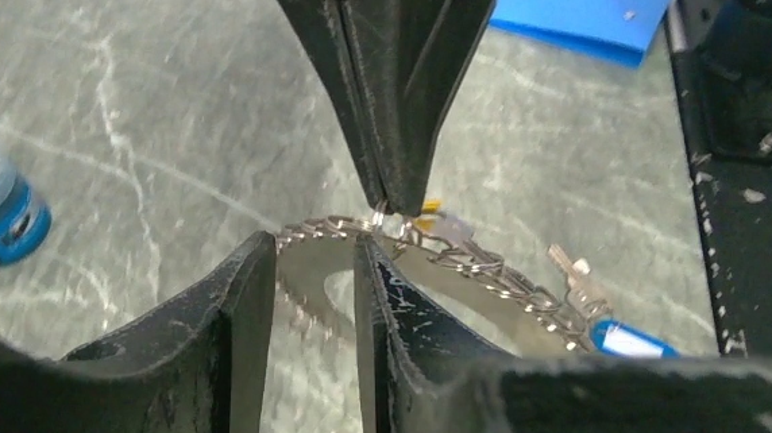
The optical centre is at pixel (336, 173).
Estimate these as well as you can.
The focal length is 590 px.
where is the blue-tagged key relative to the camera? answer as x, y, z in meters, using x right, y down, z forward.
(0.163, 0.096, 0.330)
